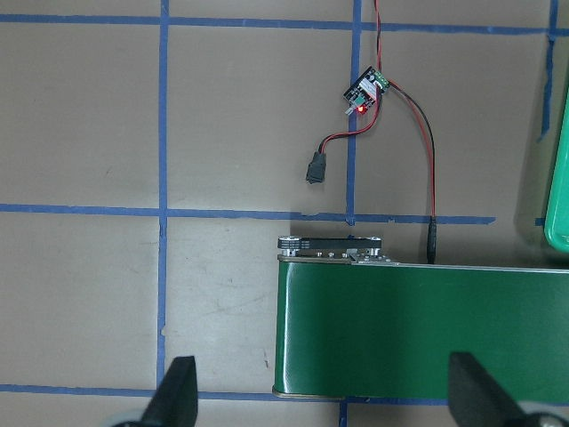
The distance from the camera to point 386,360 is 462 millimeters.
Measured in 3D, the distance from point 436,169 to point 95,352 is 501 millimeters.
Point 59,389 lies at a distance from point 523,183 of about 659 millimeters.
